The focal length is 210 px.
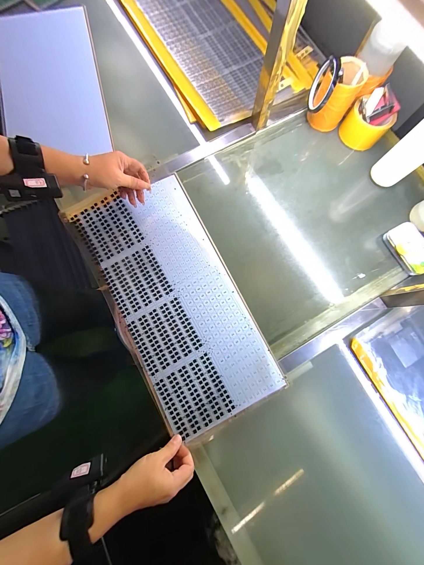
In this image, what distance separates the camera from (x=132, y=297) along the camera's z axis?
44.1cm

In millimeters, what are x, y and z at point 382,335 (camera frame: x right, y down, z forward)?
(348, 109, 436)

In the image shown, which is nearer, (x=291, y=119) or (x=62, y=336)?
(x=291, y=119)

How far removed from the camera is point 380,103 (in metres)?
0.47

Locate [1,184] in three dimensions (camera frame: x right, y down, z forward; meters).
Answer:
(-0.287, -0.133, 0.290)

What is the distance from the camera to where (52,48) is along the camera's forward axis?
1.901 feet

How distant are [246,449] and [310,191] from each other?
86.7 cm

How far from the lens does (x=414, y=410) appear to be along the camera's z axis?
0.41 m

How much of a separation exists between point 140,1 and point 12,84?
451mm

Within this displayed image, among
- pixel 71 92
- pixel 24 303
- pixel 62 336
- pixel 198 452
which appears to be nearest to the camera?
pixel 198 452

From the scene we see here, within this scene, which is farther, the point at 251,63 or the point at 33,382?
the point at 251,63

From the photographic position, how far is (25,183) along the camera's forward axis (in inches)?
11.89

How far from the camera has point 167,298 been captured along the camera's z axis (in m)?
0.44

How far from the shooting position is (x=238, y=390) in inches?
15.98

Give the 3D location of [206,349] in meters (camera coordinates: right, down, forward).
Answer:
(-0.011, 0.134, 0.427)

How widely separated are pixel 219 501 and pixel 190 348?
269 millimetres

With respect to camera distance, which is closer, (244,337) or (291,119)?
(244,337)

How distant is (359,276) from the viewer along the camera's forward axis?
463 mm

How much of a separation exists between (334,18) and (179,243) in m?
0.50

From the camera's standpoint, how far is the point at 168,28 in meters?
0.55

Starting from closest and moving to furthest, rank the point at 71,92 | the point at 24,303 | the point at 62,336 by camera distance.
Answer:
the point at 24,303 < the point at 71,92 < the point at 62,336

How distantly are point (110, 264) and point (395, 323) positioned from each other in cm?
60.7

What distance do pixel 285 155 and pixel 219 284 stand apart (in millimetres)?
355
